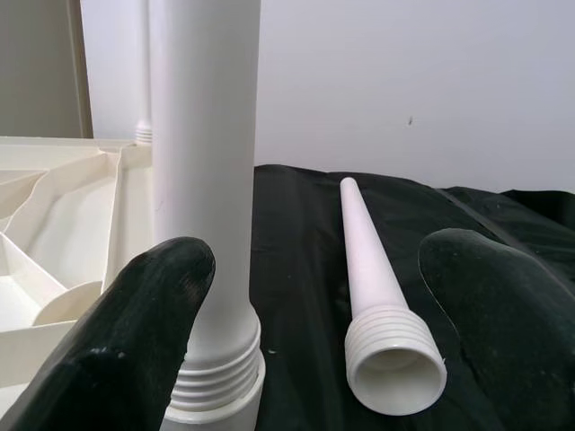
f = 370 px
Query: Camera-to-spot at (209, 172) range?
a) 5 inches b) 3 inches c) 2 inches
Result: a)
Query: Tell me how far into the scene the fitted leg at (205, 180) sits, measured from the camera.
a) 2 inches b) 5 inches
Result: b)
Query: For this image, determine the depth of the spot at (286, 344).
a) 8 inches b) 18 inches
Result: a)
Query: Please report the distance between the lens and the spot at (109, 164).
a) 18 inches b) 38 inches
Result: a)
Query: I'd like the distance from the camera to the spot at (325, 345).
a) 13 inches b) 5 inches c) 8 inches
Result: c)
